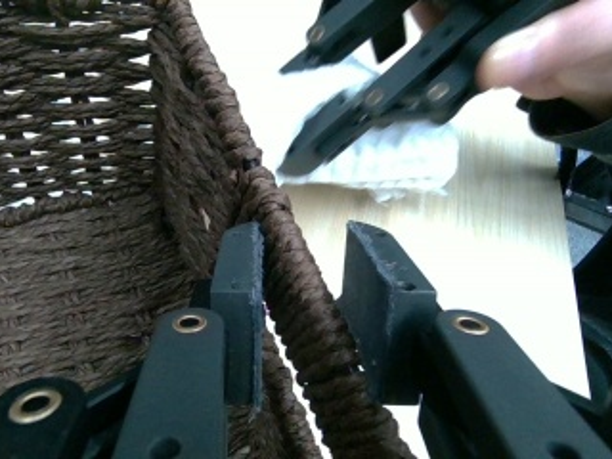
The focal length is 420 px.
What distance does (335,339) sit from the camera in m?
0.084

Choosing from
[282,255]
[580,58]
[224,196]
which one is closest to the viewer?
[282,255]

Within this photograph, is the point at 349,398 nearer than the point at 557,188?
Yes

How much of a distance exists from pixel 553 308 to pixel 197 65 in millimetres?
255

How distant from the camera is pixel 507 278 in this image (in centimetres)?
27.2

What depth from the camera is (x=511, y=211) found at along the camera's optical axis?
30.5 centimetres

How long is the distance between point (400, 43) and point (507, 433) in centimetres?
19.1

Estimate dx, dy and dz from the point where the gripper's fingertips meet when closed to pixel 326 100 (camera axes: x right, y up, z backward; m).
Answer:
(0.009, 0.060, -0.055)

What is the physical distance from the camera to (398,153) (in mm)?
201

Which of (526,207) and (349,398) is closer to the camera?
(349,398)

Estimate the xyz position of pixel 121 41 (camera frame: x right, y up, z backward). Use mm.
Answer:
(-79, 81, -171)

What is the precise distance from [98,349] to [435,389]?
0.542 feet

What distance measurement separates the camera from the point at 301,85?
0.560ft

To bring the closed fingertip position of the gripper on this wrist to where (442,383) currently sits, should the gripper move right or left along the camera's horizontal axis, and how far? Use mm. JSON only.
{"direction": "right", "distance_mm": 23}

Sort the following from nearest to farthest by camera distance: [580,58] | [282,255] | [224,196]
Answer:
[282,255] < [224,196] < [580,58]

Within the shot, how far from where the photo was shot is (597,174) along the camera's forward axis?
1274mm

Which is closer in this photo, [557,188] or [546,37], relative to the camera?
[546,37]

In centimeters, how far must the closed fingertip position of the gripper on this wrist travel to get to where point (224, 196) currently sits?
3.2

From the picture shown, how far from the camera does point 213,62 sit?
126 mm

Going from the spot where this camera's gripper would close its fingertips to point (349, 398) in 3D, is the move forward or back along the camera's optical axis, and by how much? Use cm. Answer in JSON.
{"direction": "back", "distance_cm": 3.3}

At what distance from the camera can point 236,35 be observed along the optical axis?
33.0 cm

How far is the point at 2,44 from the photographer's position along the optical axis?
6.06 inches

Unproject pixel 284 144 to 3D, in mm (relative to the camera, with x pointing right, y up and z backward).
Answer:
(-9, 35, -171)

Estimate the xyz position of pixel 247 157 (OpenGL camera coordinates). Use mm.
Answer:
(-15, 18, -104)

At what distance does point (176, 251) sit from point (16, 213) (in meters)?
0.083

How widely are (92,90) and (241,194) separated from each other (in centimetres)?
12.0

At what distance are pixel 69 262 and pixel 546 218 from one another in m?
0.311
